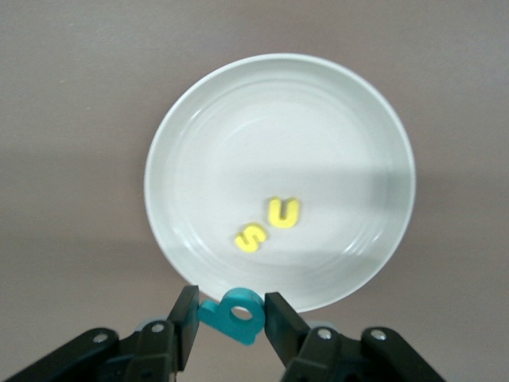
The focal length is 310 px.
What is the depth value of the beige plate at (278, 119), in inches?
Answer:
9.1
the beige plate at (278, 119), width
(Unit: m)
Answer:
0.197
